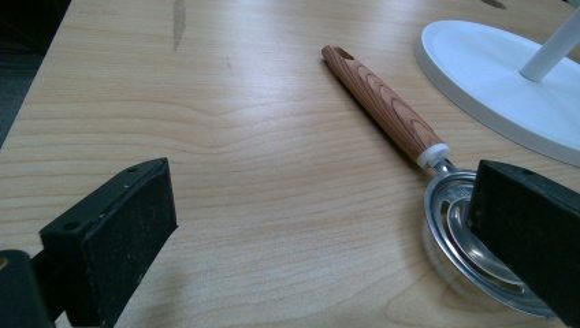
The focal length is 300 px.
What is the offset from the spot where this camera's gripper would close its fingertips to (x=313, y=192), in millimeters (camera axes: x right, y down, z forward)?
(2, 12, 34)

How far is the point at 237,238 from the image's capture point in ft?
0.400

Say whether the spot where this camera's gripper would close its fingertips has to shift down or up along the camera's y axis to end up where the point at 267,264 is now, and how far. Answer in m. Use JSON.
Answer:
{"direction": "down", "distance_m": 0.038}

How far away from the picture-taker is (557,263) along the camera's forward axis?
6.9 cm

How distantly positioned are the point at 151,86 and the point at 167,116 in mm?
28

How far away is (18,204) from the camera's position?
0.112 metres

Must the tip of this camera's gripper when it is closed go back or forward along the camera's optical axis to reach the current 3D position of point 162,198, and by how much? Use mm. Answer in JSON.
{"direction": "back", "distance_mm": 32}

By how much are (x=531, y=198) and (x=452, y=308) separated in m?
0.068

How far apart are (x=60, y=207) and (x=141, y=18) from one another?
6.43 inches

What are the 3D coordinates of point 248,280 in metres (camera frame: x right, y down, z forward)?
(-0.016, 0.044, 0.112)

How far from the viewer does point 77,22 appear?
0.198 metres

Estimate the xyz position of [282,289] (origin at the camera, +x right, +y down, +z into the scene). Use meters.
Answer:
(-0.003, 0.047, 0.112)

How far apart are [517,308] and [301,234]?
7.9cm

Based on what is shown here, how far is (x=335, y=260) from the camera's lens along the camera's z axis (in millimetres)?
124

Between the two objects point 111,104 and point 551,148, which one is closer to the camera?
point 111,104

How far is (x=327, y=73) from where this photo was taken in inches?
8.66

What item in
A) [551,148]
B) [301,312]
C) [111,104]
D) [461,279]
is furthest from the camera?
[551,148]

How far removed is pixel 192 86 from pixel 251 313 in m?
0.132

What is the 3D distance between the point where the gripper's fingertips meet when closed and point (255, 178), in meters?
0.042

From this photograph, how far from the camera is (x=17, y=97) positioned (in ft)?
3.116

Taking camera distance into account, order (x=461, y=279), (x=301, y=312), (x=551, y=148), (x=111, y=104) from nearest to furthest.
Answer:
(x=301, y=312) → (x=461, y=279) → (x=111, y=104) → (x=551, y=148)

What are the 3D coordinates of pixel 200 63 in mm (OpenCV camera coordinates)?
(-59, -67, 196)

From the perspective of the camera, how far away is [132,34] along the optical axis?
201mm

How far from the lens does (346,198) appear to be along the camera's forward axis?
147 mm

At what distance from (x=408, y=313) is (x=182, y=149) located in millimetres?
123

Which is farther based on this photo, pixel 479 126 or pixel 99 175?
pixel 479 126

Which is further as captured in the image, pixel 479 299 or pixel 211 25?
pixel 211 25
